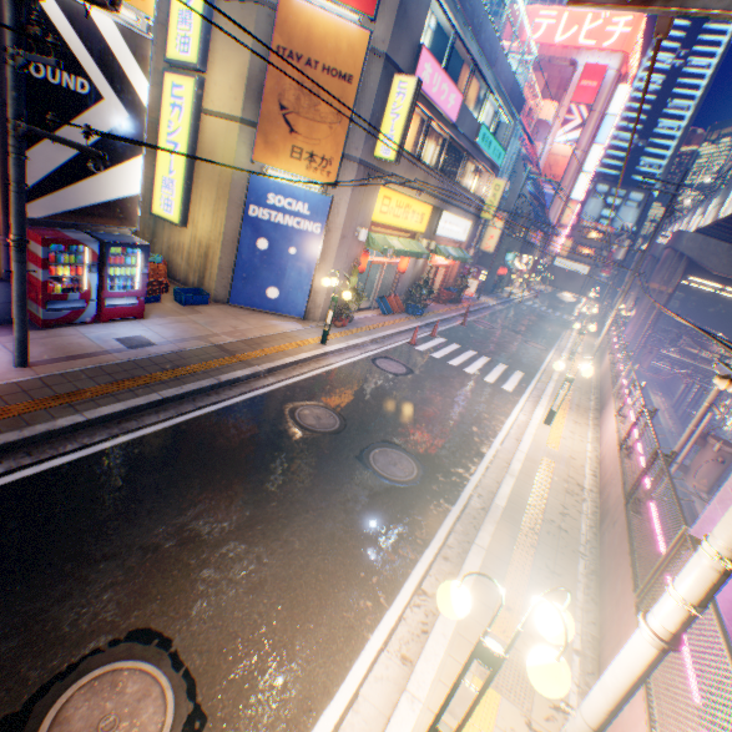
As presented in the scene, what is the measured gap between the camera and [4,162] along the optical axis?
25.1 ft

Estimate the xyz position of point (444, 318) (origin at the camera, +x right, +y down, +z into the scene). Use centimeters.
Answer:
(440, -268, 2221)

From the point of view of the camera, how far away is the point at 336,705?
4.28 metres

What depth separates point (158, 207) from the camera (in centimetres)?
1388

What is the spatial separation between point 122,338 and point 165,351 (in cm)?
105

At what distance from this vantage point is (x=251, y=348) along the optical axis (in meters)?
11.2

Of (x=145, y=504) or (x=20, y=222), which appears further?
(x=20, y=222)

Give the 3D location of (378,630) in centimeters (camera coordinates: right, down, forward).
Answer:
(16, 333, 514)

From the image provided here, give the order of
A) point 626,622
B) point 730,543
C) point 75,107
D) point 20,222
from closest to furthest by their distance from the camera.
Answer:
point 730,543, point 626,622, point 20,222, point 75,107

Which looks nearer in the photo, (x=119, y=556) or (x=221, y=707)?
(x=221, y=707)

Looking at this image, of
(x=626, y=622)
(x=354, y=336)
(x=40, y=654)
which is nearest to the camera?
(x=40, y=654)

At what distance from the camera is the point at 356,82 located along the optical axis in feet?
38.7

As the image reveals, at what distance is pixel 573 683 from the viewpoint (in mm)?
4981

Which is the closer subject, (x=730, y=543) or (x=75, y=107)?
(x=730, y=543)

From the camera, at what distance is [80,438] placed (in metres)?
6.66

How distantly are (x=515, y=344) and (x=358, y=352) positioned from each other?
11.8 metres

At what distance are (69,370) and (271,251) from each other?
7.25m

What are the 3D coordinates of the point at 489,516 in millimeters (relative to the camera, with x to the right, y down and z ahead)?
(2285, 2780, 7444)

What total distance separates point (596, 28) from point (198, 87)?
57.4 meters

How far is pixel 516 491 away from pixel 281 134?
38.8 ft

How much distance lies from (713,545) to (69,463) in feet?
25.1

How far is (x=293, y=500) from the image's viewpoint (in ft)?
22.1

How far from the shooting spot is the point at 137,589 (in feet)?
15.7
